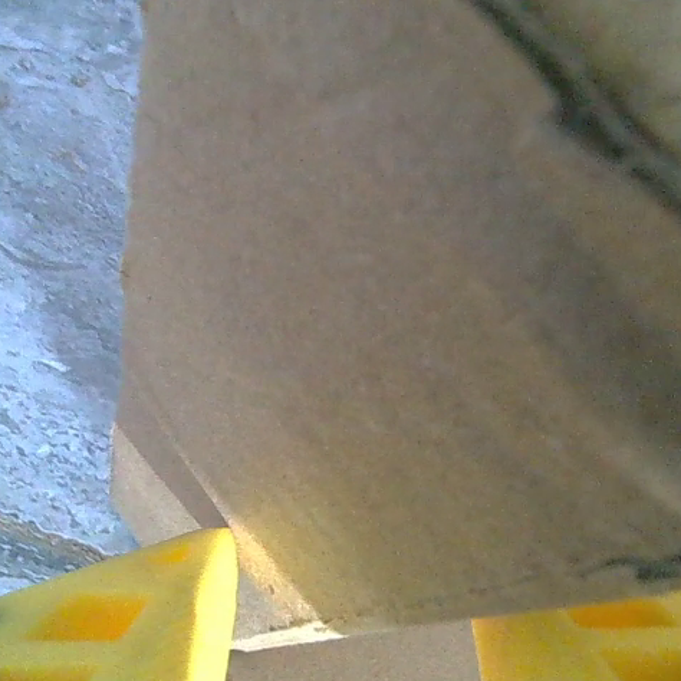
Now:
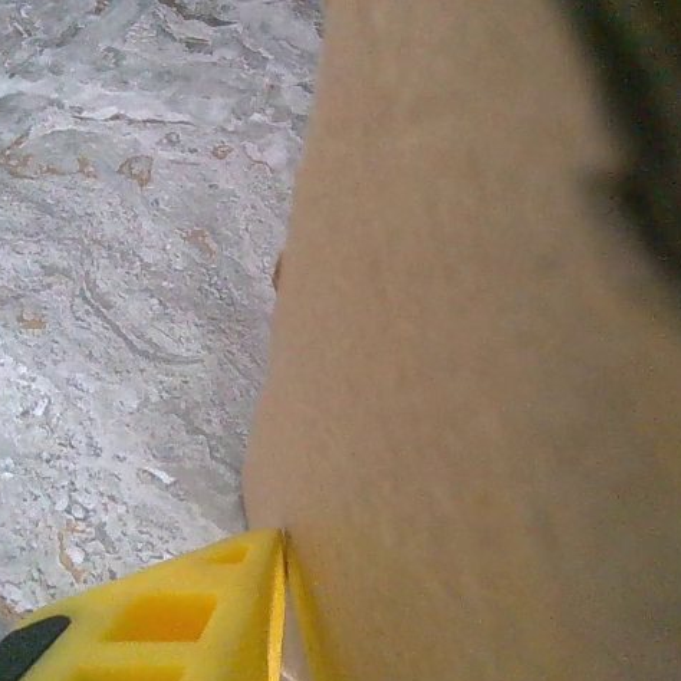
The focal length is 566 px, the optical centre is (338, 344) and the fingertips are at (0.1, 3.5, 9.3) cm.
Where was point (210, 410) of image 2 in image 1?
[97, 308]
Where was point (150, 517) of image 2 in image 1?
[50, 401]
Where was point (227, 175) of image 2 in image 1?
[88, 102]
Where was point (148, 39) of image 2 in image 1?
out of view
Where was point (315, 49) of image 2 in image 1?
out of view
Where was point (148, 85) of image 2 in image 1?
out of view
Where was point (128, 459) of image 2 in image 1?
[22, 353]
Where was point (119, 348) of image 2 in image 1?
out of view
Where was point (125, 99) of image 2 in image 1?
out of view
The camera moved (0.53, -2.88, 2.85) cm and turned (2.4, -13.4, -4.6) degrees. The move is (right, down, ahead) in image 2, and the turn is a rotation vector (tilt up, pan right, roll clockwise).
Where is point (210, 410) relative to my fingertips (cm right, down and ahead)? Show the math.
Same point in image 1: (97, 308)
Lens distortion: small
Corrected for the turn = (97, 308) rotated by (-2.4, 13.4, 4.6) degrees = (244, 321)
Parallax in y = 321 - 410 = -89 px
Pixels from centre = 321 - 344 = -23 px
Depth = (focal length × move down - pixels from centre × move ahead) / parallax = (566 × (-2.88) - (-23) × 2.85) / (-89) = (-1630.08 - (-65.55)) / (-89) = -1564.53 / (-89) = 17.6 cm
Right of the camera = (x - centre x) × depth / focal length = (210 - 338) × 17.6 / 566 = -4.0 cm
Down from the camera = (y - centre y) × depth / focal length = (410 - 344) × 17.6 / 566 = 2.1 cm
Offset = (right, down, depth) - fingertips = (-4.0, 2.1, 17.6) - (0.1, 3.5, 9.3) = (-4.1, -1.4, 8.3) cm
Is that point where the fingertips would close? no
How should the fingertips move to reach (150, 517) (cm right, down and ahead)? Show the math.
Same point in image 1: (50, 401)
Lens distortion: small
Corrected for the turn = (50, 401) rotated by (-2.4, 13.4, 4.6) degrees = (196, 403)
Parallax in y = 403 - 517 = -114 px
Pixels from centre = 403 - 344 = 59 px
Depth = (focal length × move down - pixels from centre × move ahead) / parallax = (566 × (-2.88) - 59 × 2.85) / (-114) = (-1630.08 - 168.15) / (-114) = -1798.23 / (-114) = 15.8 cm
Right of the camera = (x - centre x) × depth / focal length = (150 - 338) × 15.8 / 566 = -5.2 cm
Down from the camera = (y - centre y) × depth / focal length = (517 - 344) × 15.8 / 566 = 4.8 cm
Offset = (right, down, depth) - fingertips = (-5.2, 4.8, 15.8) - (0.1, 3.5, 9.3) = (-5.3, 1.3, 6.5) cm
Is that point where the fingertips would close? no
